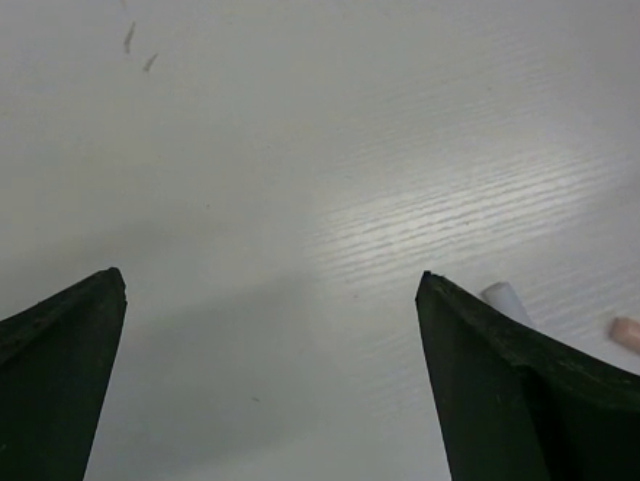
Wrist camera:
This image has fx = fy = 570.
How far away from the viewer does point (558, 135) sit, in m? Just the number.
0.306
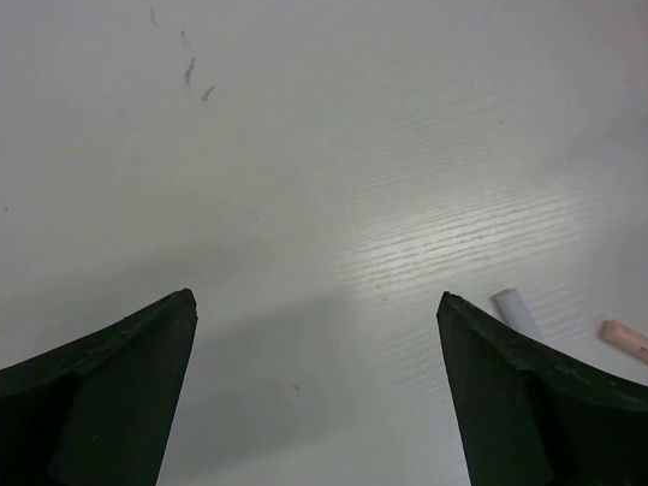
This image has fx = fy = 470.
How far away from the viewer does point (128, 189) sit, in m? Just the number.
0.275
